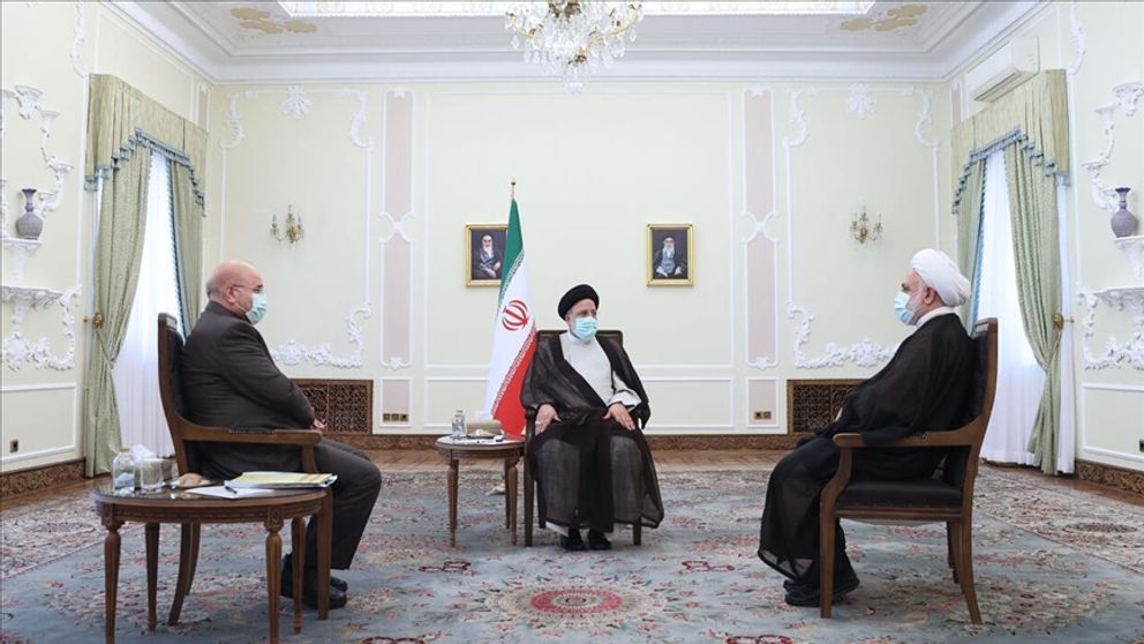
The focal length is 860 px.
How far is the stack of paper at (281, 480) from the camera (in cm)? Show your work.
Edge pixels: (226, 481), (337, 480)
Real size ≈ 37.8 cm
Size in pixels = sqrt((337 - 226)^2 + (481 - 480)^2) = 111 px
Depth = focal length * real size / size in pixels = 860 * 37.8 / 111 = 292.9 cm
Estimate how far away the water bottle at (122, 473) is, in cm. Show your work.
Edge pixels: (124, 449), (124, 491)
Real size ≈ 13.9 cm
Size in pixels = 491 - 449 = 42 px
Depth = focal length * real size / size in pixels = 860 * 13.9 / 42 = 284.6 cm
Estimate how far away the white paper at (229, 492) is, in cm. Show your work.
Edge pixels: (187, 489), (269, 495)
Real size ≈ 26.3 cm
Size in pixels = sqrt((269 - 187)^2 + (495 - 489)^2) = 82 px
Depth = focal length * real size / size in pixels = 860 * 26.3 / 82 = 275.8 cm
